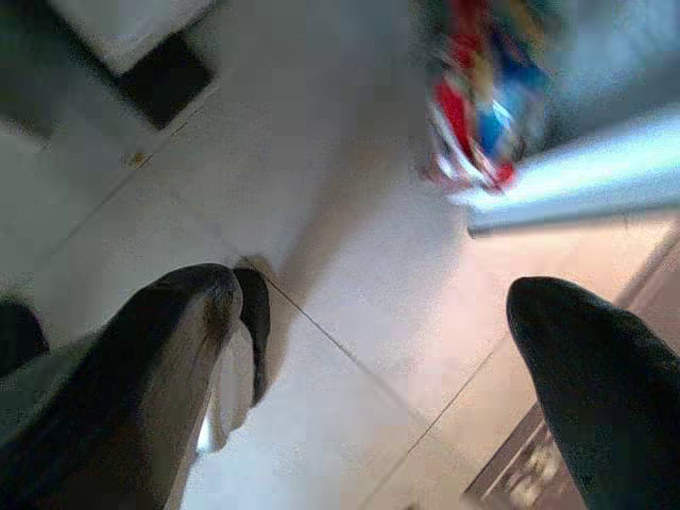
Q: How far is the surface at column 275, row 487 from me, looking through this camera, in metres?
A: 0.632m
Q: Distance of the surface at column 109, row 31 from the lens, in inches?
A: 18.7in
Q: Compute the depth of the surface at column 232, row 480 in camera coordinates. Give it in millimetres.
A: 624mm
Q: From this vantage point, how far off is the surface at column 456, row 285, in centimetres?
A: 67.2cm
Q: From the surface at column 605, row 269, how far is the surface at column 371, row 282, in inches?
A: 15.1in
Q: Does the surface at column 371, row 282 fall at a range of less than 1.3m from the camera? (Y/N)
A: Y
